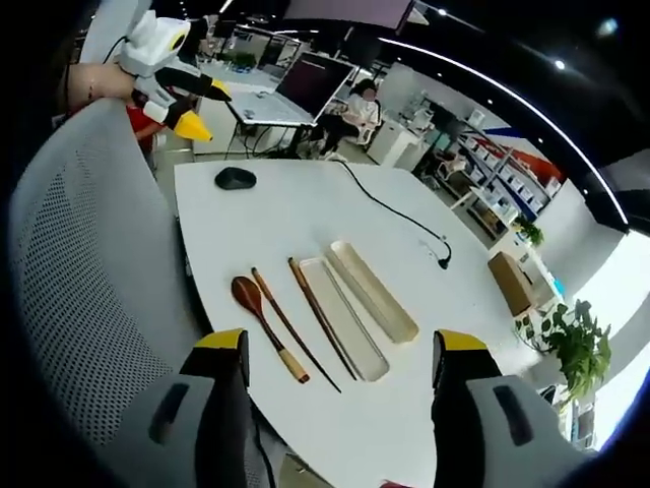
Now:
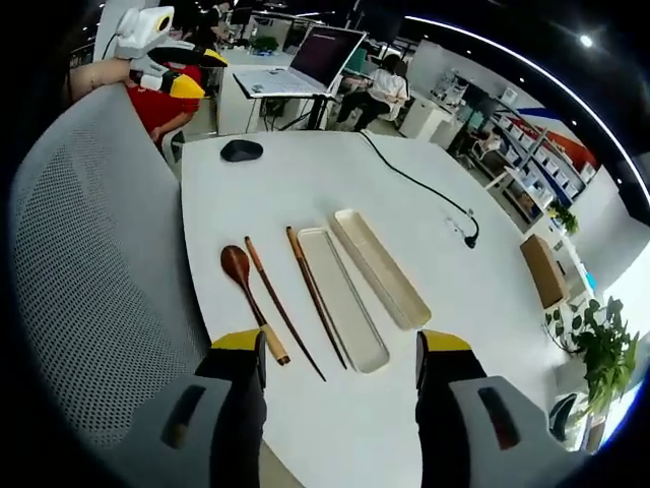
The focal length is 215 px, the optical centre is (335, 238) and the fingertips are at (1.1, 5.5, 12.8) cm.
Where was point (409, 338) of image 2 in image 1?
[403, 349]
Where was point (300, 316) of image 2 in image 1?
[312, 340]
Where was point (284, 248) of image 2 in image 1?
[289, 278]
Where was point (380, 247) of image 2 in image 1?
[371, 274]
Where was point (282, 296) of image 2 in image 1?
[294, 323]
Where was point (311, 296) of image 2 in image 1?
[318, 321]
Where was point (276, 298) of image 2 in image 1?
[289, 325]
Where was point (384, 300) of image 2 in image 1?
[379, 320]
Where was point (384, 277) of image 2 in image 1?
[377, 300]
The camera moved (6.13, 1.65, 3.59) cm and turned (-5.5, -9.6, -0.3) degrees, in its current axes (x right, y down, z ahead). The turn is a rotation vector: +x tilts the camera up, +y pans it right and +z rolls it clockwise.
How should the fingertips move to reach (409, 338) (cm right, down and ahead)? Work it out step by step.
Same point in image 1: (403, 349)
Lens distortion: too large to triangulate
Depth by eye ≈ 29.2 cm
Right of the camera ≈ 11.5 cm
Down from the camera ≈ 15.3 cm
From the fingertips = (right, down, depth) - fingertips = (11.5, 15.3, 29.2) - (1.1, 5.5, 12.8) = (10.4, 9.8, 16.4) cm
Between the fingers? no
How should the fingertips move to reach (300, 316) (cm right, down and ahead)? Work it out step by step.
Same point in image 1: (312, 340)
Lens distortion: small
With the camera's turn undone = (312, 340) rotated by (5.5, 9.6, 0.3) degrees = (348, 315)
Parallax in x = 348 - 300 = 48 px
Pixels from centre = 348 - 335 = 13 px
Depth = (focal length * move right - pixels from centre * move ahead) / parallax = (215 * 6.13 - 13 * 3.59) / 48 = (1317.95 - 46.67) / 48 = 1271.28 / 48 = 26.5 cm
Right of the camera ≈ -4.6 cm
Down from the camera ≈ 10.2 cm
From the fingertips = (right, down, depth) - fingertips = (-4.6, 10.2, 26.5) - (1.1, 5.5, 12.8) = (-5.7, 4.7, 13.7) cm
Between the fingers? no
